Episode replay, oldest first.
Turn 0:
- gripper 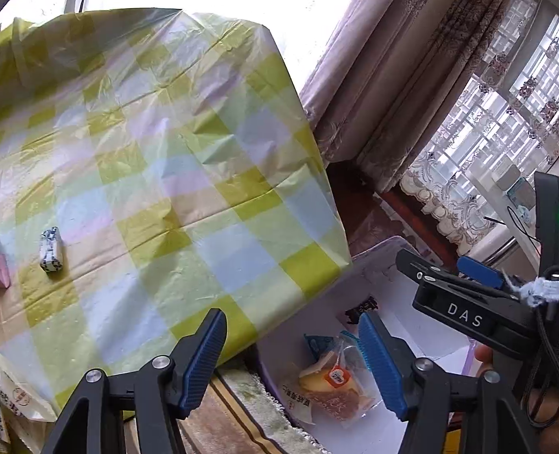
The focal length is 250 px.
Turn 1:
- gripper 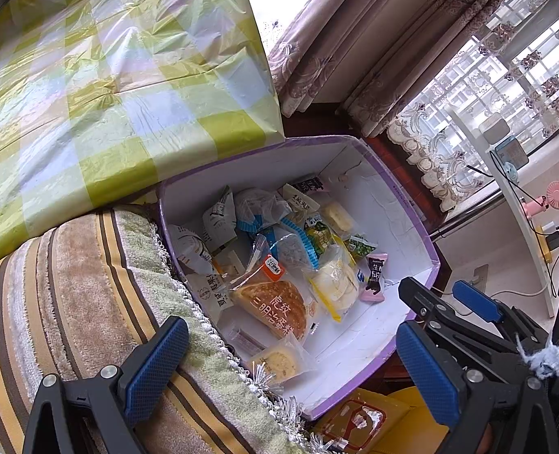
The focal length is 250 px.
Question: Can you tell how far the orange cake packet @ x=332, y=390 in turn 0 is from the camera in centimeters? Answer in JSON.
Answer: {"result_cm": 23.4}

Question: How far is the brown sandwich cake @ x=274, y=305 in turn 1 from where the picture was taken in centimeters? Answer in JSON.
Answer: {"result_cm": 24.5}

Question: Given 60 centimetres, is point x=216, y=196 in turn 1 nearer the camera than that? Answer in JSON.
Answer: {"result": true}

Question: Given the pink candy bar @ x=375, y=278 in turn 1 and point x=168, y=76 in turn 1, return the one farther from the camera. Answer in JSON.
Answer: {"result": "pink candy bar @ x=375, y=278 in turn 1"}

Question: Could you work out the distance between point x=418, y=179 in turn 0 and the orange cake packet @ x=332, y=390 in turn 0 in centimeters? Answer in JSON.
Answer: {"result_cm": 160.7}

